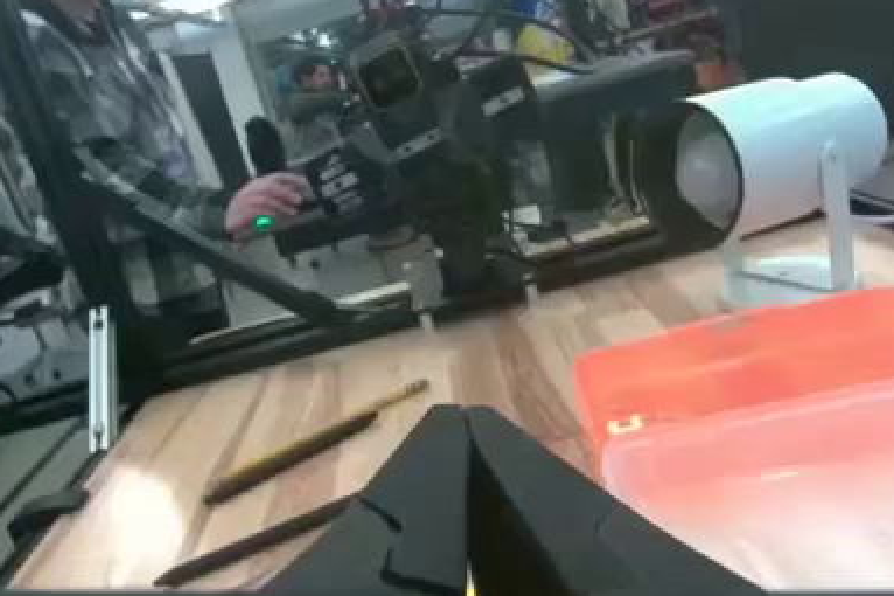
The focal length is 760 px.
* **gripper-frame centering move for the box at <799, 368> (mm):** 245 to the right and 148 down
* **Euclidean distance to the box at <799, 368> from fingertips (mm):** 442
